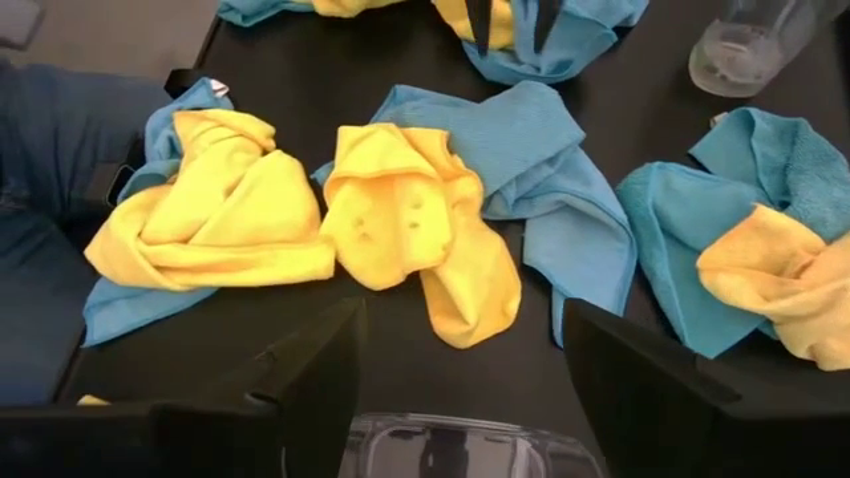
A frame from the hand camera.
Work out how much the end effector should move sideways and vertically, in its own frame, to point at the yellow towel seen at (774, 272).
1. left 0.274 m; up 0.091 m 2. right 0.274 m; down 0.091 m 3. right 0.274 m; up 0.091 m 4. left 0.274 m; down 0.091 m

2. right 0.274 m; down 0.091 m

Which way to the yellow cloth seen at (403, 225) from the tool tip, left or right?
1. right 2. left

2. left

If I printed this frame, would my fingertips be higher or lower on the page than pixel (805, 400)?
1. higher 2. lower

1. higher

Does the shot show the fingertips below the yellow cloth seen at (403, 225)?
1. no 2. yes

2. yes

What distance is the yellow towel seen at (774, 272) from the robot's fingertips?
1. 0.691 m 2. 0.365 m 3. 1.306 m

2. 0.365 m

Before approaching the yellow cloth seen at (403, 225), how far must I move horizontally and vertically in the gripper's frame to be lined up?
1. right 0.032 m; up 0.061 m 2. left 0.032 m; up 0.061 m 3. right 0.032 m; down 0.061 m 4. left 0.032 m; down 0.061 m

4. left 0.032 m; down 0.061 m

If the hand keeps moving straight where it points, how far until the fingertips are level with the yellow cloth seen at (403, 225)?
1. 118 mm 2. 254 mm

2. 254 mm

